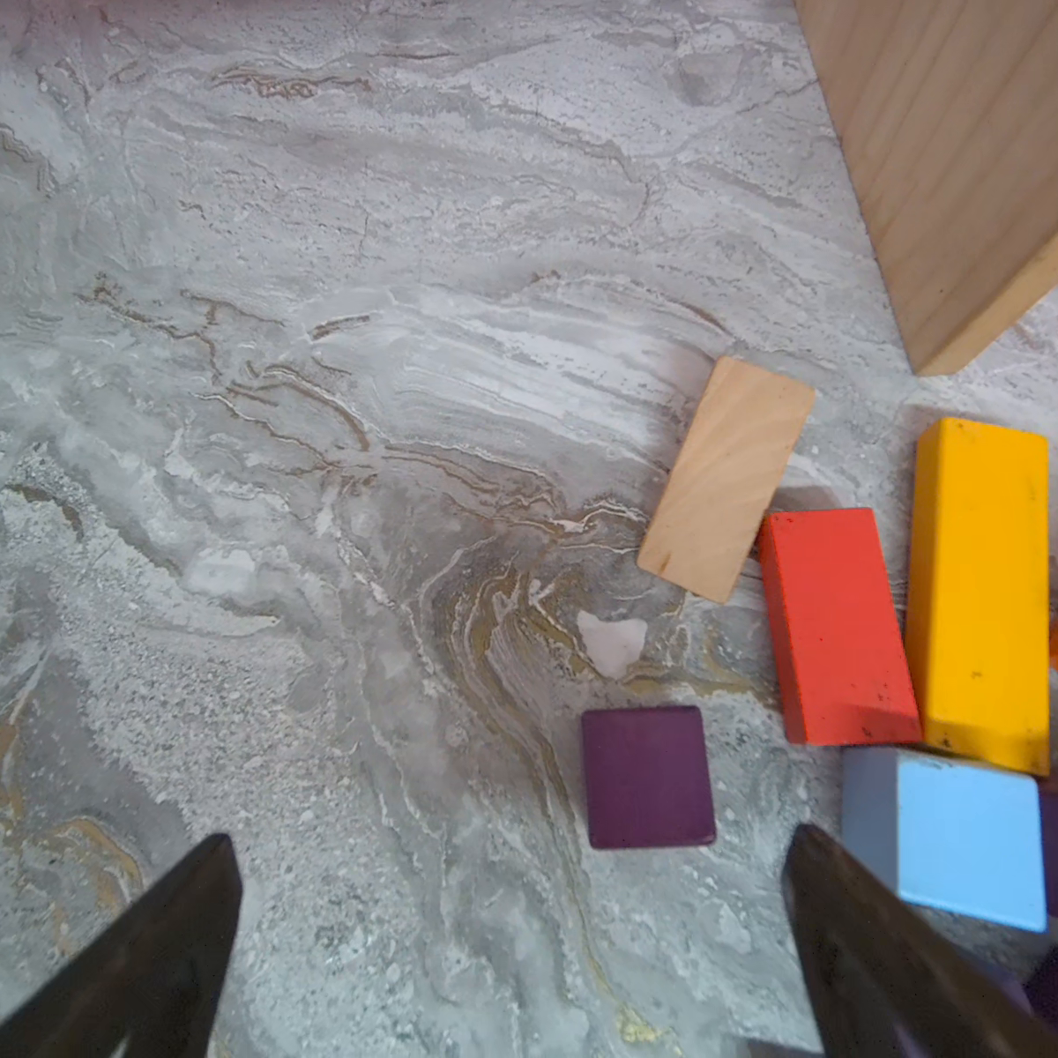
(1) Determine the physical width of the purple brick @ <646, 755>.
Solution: Approx. 0.029 m.
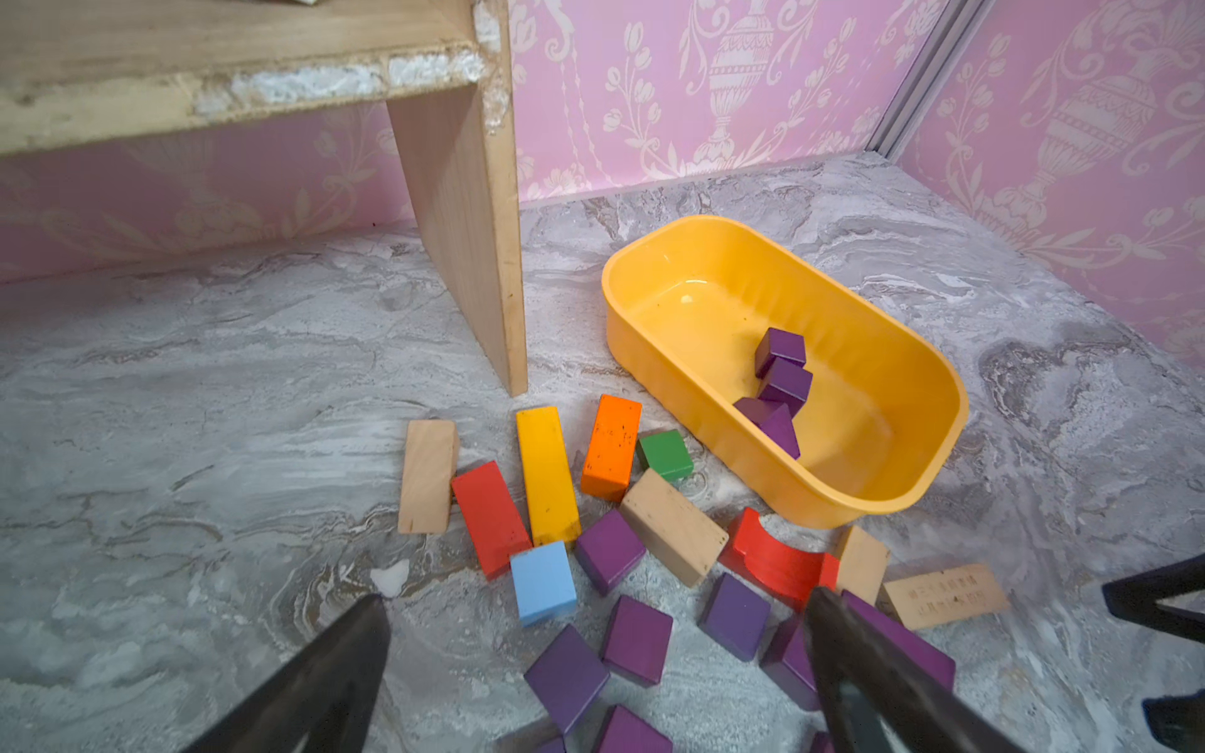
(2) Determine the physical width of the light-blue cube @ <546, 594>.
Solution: Approx. 0.030 m.
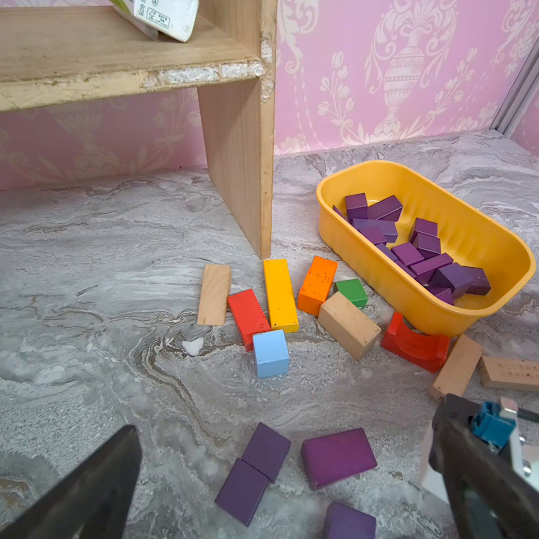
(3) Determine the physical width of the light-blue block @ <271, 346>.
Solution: Approx. 0.030 m.
